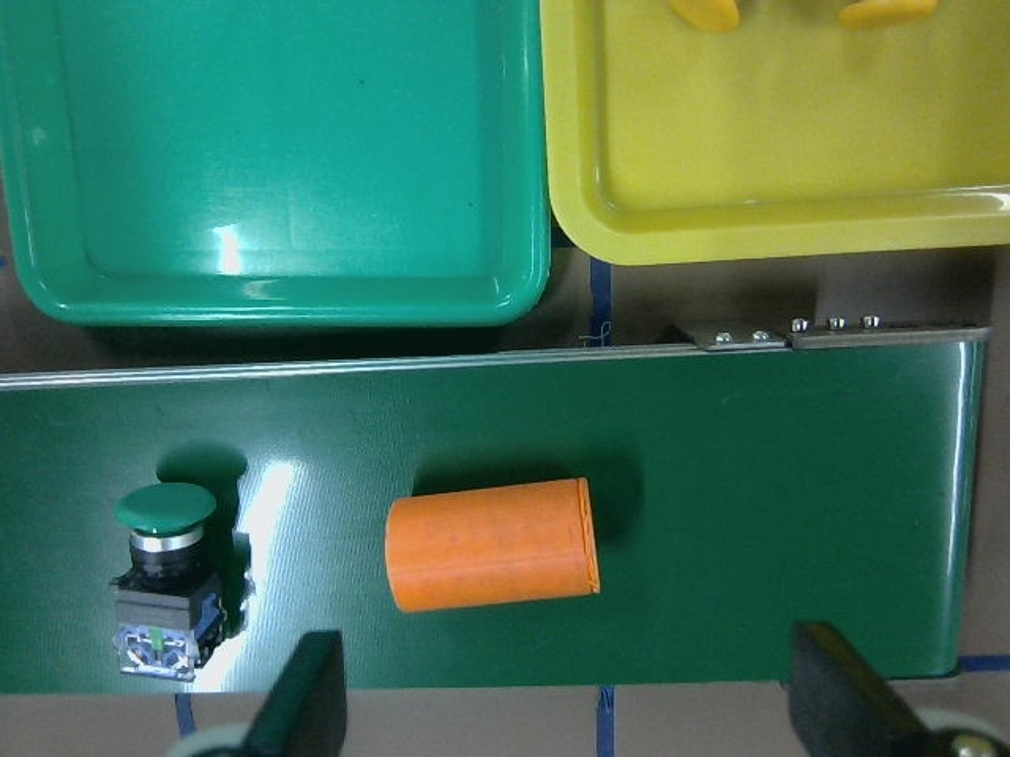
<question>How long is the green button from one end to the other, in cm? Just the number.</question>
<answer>3.9</answer>
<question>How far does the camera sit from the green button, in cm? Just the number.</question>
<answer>30.5</answer>
